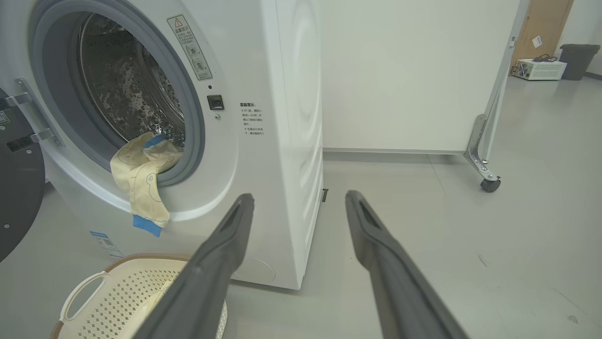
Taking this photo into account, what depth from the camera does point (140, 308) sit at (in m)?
0.538

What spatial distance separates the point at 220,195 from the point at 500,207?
88.1 centimetres

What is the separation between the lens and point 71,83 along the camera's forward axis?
1.385ft

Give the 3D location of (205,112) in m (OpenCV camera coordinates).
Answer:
(-0.146, -0.084, 0.355)

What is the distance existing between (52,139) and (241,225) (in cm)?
61.6

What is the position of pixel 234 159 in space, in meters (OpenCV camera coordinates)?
(-0.105, -0.012, 0.370)

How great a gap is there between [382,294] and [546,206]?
1043 millimetres

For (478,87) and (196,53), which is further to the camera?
(478,87)

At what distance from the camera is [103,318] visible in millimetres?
470

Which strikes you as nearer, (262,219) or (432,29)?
(262,219)

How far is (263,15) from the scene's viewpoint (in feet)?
0.845

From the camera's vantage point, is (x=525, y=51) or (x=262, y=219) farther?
(x=525, y=51)

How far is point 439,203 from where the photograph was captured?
2.586 ft

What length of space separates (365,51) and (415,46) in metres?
0.161

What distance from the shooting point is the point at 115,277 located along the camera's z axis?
0.504 metres

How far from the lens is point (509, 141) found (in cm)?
109.4

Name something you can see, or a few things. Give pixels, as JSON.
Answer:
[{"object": "dark bin", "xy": [581, 58]}]

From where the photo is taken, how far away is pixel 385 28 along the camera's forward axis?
731mm
